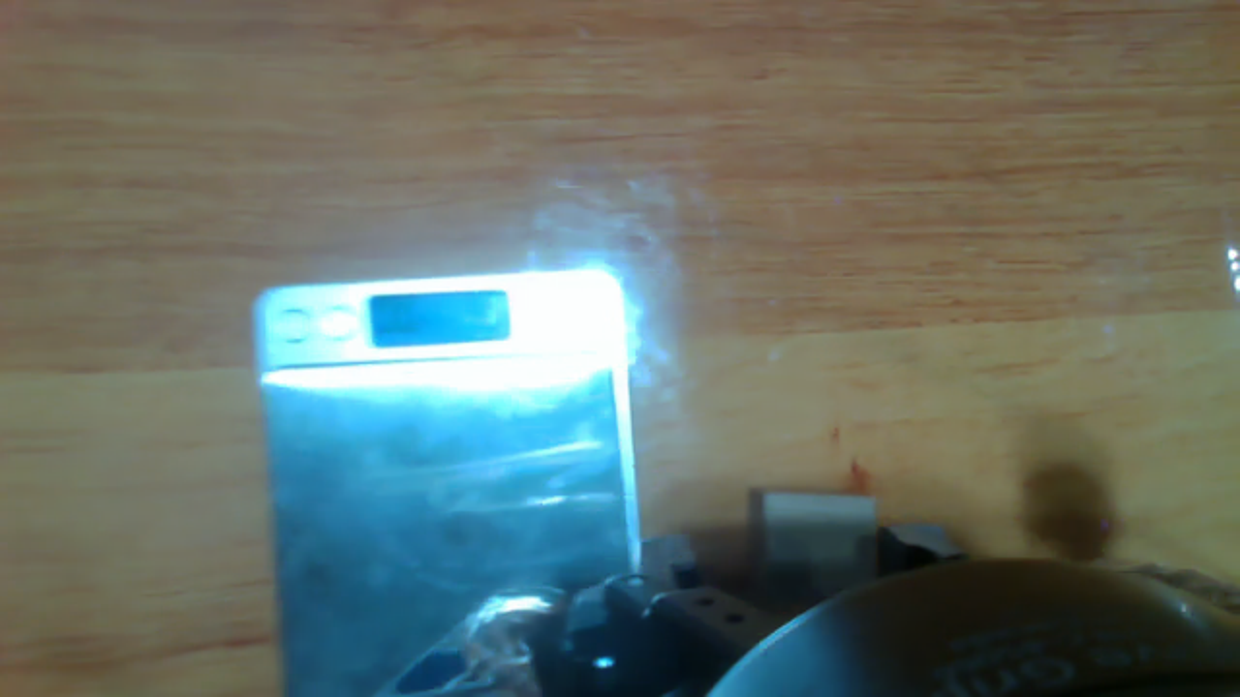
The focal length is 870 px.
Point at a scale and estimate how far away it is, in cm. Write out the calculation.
Pixel: (446, 380)
Edge pixels: (271, 495), (633, 472)
Span in pixels = √((633 - 271)² + (495 - 472)²) = 363 px
Actual span ≈ 10.4 cm
Distance = focal length · actual span / span in pixels = 870 · 10.4 / 363 = 24.9 cm
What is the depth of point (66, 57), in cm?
27.4
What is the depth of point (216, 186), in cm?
27.2
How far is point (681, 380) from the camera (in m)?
0.270
